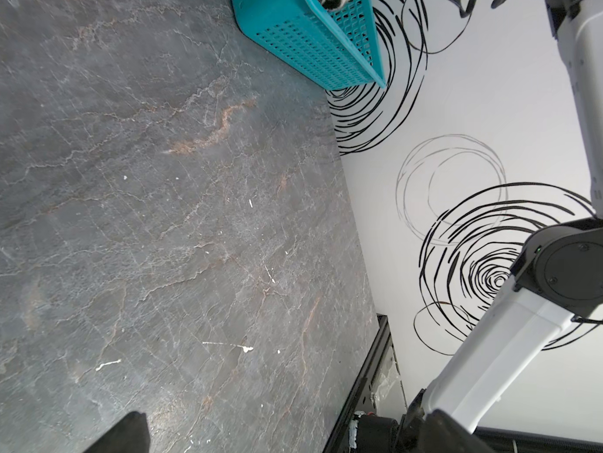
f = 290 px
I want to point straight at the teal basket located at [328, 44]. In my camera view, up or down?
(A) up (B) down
(A)
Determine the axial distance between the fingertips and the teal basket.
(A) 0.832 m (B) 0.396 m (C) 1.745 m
(B)
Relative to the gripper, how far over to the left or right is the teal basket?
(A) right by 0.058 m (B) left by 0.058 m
(A)
